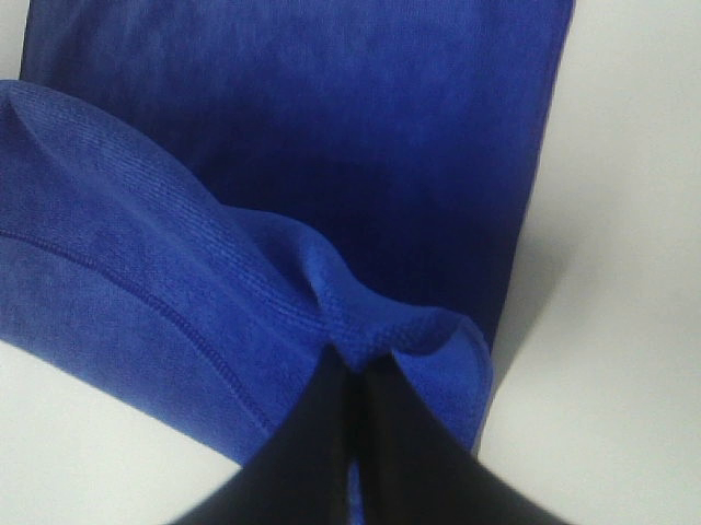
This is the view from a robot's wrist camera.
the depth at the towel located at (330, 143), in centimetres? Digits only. 25.2
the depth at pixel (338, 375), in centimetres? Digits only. 10.1
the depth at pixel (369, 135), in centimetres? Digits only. 24.5
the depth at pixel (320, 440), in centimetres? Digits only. 8.0
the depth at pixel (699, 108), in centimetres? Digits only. 20.4
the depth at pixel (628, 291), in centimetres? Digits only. 21.5
